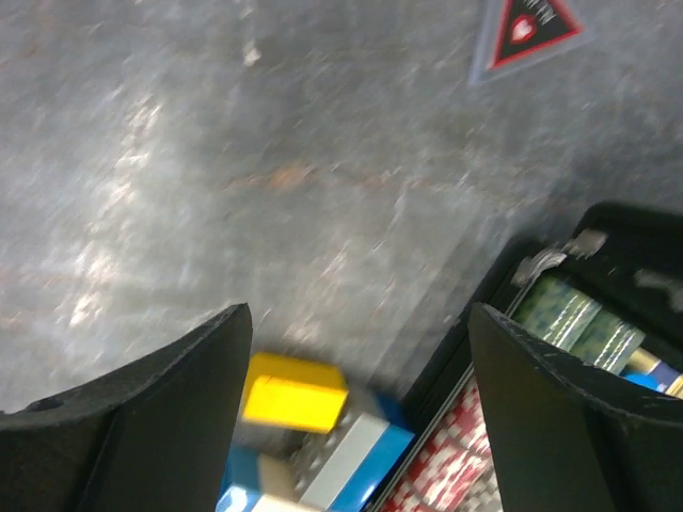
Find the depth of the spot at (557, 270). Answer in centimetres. 24.0 cm
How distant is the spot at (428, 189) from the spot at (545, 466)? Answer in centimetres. 17.9 cm
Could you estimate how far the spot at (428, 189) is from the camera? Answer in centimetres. 24.7 cm
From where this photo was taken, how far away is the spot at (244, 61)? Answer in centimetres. 20.9 cm
